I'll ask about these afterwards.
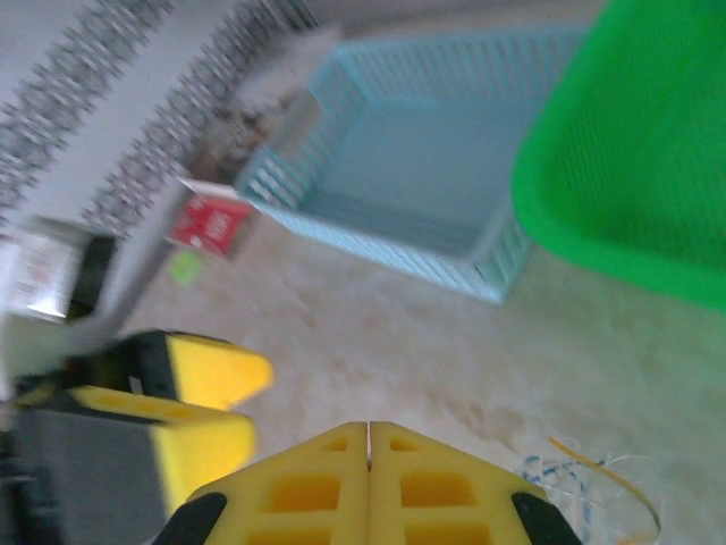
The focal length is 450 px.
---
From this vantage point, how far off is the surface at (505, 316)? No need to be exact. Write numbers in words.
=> thirty-four centimetres
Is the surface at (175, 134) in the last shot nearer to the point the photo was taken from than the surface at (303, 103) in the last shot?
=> no
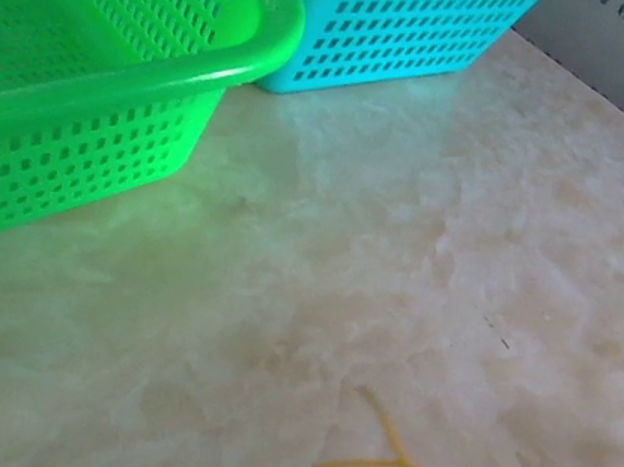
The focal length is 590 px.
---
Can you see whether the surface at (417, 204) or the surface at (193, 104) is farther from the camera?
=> the surface at (417, 204)
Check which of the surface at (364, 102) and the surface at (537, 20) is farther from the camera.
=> the surface at (537, 20)
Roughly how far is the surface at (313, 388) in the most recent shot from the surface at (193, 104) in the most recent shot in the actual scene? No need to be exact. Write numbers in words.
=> thirteen centimetres
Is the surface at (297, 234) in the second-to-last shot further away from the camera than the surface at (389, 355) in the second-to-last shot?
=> yes
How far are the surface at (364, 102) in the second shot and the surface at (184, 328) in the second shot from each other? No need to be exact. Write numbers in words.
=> twenty-two centimetres
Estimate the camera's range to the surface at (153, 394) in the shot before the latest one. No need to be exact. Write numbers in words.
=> twenty-six centimetres
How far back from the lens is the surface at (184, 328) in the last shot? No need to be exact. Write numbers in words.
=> twenty-five centimetres
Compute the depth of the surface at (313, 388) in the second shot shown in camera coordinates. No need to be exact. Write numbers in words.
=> twenty-five centimetres
